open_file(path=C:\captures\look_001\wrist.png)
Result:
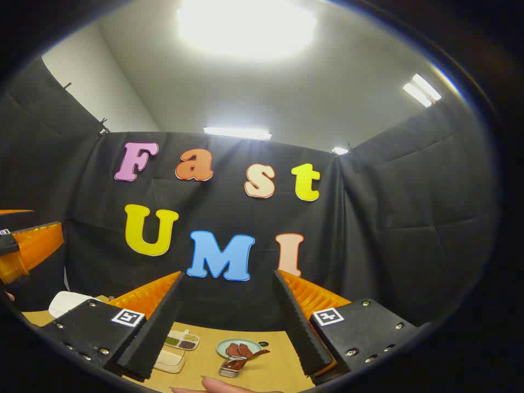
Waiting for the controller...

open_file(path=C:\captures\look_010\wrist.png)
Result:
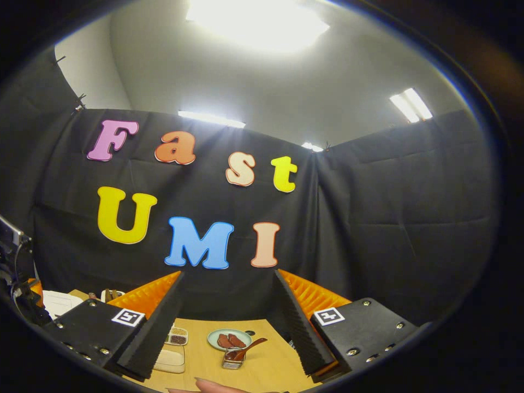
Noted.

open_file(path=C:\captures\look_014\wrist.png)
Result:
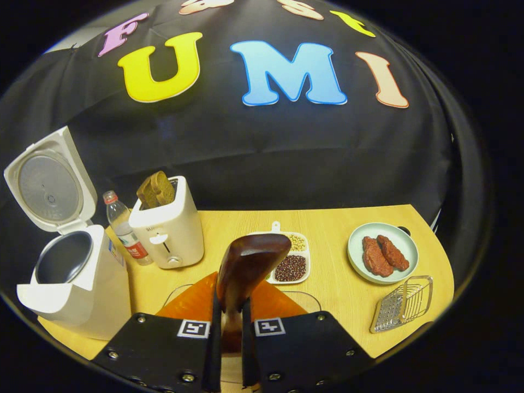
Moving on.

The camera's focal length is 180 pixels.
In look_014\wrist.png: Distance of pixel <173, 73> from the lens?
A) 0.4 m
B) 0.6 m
A
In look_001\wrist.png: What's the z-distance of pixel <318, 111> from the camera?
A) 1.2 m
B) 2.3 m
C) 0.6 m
B
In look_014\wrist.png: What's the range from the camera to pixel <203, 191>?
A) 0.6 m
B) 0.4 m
A
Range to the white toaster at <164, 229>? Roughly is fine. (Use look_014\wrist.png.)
0.3 m
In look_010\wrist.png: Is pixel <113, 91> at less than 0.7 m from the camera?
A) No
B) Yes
A
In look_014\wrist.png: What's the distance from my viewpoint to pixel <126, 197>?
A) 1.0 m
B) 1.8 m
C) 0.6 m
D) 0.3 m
C
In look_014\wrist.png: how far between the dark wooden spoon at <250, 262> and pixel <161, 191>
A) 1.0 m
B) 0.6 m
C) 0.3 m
C
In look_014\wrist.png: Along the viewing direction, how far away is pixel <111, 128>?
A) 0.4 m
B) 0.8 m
A
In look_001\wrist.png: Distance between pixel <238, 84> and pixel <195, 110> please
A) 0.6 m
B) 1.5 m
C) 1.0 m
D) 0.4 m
C
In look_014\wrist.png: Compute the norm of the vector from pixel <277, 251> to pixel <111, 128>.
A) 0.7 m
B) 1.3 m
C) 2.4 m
A
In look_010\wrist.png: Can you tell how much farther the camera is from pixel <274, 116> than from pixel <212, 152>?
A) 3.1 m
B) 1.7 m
B
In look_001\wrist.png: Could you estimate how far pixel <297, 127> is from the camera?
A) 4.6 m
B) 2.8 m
B
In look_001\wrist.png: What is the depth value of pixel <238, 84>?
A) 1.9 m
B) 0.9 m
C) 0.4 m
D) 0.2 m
A
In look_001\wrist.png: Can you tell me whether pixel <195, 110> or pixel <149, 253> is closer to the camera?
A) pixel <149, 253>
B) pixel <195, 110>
A
